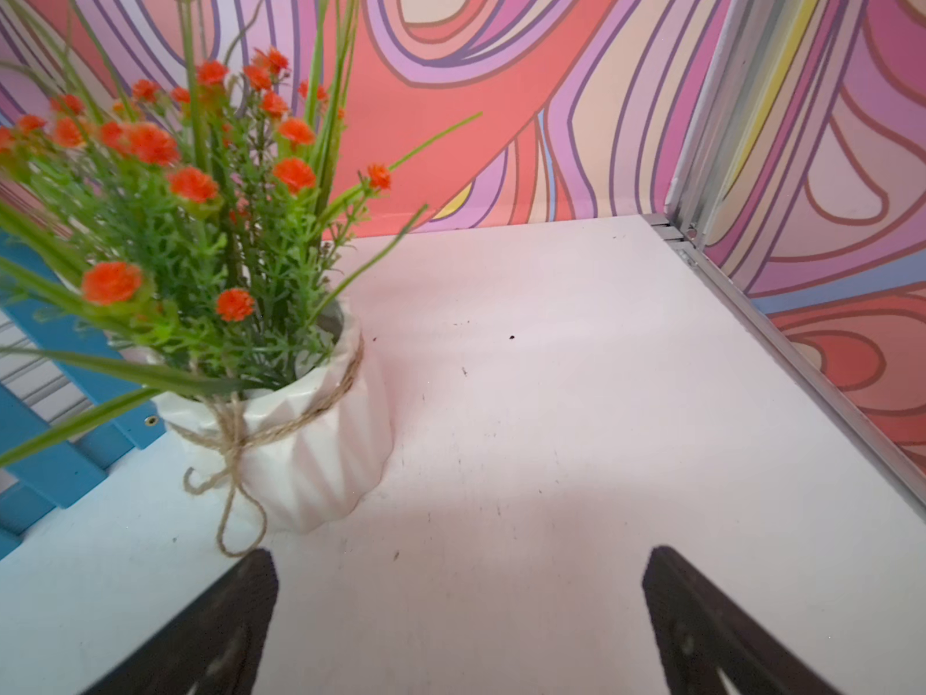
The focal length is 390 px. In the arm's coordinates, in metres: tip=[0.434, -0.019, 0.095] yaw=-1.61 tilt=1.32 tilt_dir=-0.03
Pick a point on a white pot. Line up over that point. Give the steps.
White pot: at (311, 474)
Going straight down, the gripper lands at: (467, 663)
Offset right in the image ≈ -0.066 m
Offset up in the image ≈ 0.052 m
Image right, in the arm's axes = (cos(yaw), sin(yaw)) = (cos(-1.61), sin(-1.61)) = (-0.039, -0.999)
Image up, in the arm's axes = (-sin(yaw), cos(yaw)) = (0.999, -0.039)
Move = offset right · image right + offset up · image up = -0.066 · (-0.039, -0.999) + 0.052 · (0.999, -0.039) = (0.055, 0.064) m
Target = tip + move = (0.434, -0.019) + (0.055, 0.064) = (0.489, 0.045) m
Distance to move = √(0.055² + 0.064²) = 0.084 m
Lined up to begin with (within 0.02 m)? 0.084 ≥ 0.02, so no
